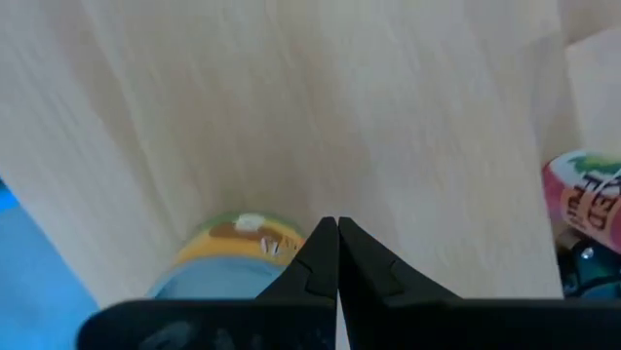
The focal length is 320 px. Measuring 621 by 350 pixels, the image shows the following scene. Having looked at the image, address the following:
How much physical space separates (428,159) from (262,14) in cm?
7.9

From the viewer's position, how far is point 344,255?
0.277 ft

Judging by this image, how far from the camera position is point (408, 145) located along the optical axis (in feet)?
0.39

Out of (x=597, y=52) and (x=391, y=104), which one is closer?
(x=391, y=104)

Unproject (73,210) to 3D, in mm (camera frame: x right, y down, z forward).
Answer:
(-98, 14, 129)

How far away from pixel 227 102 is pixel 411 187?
7.7cm

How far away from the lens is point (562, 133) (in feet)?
0.88

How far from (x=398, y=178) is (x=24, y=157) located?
145mm

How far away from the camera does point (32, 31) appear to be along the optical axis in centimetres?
10.8

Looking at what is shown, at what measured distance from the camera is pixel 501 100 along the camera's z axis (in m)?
0.11

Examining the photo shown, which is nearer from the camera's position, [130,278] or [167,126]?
[167,126]

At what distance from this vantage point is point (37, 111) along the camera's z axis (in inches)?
4.59

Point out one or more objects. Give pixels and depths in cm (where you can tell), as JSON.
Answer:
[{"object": "red-labelled can", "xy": [584, 199], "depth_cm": 23.6}, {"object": "yellow-labelled can", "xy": [233, 255]}]

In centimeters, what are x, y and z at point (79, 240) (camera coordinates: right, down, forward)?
(-9.8, 2.8, 13.4)

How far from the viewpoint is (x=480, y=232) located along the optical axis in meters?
0.13

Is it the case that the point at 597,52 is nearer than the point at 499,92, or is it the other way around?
the point at 499,92

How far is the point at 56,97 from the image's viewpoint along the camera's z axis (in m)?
0.12

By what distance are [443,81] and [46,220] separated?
166 millimetres
